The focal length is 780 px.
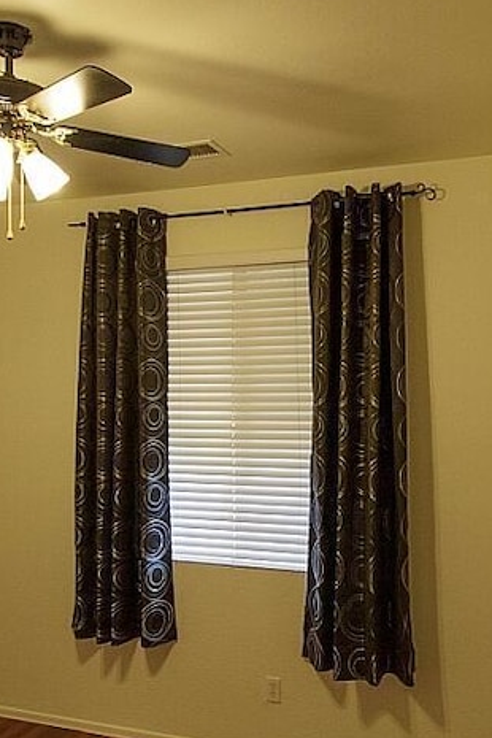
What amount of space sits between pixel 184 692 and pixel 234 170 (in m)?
2.39

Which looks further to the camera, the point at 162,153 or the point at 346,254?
the point at 346,254

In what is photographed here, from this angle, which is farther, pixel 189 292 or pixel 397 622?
pixel 189 292

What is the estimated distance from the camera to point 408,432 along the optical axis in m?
3.26

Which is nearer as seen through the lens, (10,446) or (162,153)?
(162,153)

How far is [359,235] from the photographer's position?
3323mm

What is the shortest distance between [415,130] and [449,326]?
2.51 feet

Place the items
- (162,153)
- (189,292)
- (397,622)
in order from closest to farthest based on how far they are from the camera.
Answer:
(162,153), (397,622), (189,292)

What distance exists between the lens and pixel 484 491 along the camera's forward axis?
124 inches

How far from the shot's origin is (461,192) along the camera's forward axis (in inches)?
129

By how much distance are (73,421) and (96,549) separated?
66cm

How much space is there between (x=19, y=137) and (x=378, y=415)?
1.69m

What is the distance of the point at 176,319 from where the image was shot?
3753 mm

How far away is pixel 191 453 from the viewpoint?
3688mm

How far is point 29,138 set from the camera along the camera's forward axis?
2354 mm

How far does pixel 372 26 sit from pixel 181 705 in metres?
2.92

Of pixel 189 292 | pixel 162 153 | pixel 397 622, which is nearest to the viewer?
pixel 162 153

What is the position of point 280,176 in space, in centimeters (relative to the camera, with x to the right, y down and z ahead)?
(15, -81, 358)

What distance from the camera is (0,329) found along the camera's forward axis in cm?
410

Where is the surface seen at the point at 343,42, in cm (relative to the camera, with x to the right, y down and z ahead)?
(27, -88, 232)

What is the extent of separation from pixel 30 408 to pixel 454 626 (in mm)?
2312

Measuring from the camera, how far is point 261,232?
11.8 ft

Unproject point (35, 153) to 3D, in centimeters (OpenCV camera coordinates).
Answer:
(-58, -58, 231)
